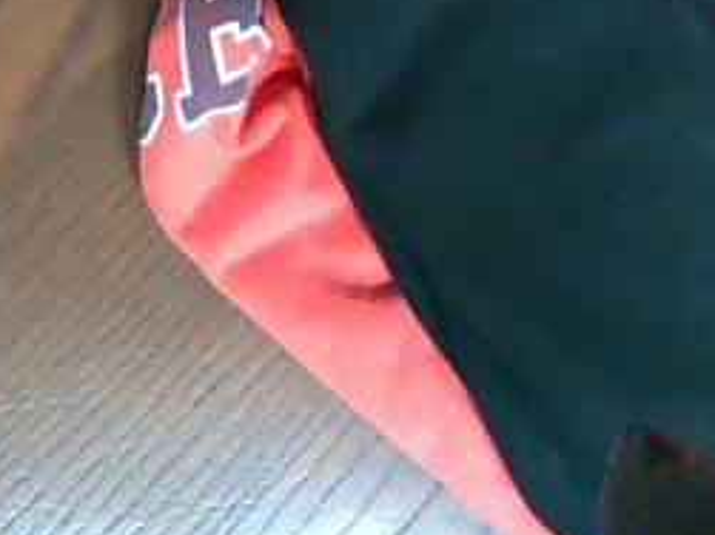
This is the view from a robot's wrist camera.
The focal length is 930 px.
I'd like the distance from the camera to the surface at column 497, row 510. Around 27 centimeters.
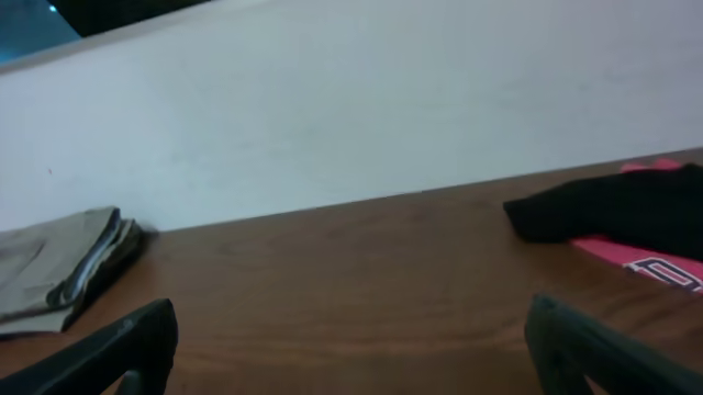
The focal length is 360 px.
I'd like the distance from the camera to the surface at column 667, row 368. Around 6 centimeters.
